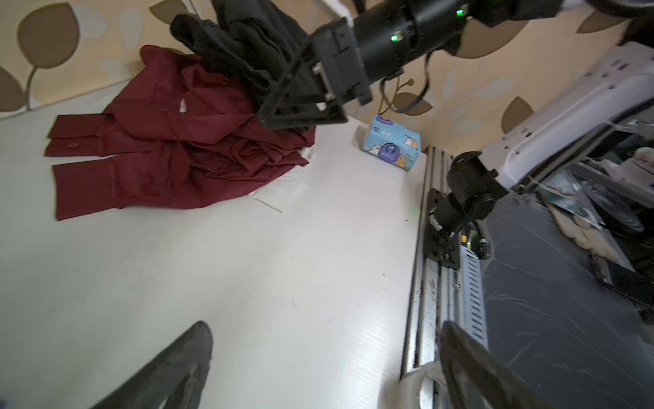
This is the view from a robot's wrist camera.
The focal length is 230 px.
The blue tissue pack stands 0.060 m high.
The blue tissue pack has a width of 0.128 m.
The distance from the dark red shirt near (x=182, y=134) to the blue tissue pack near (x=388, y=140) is 0.418 m.
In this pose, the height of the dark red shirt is 0.079 m.
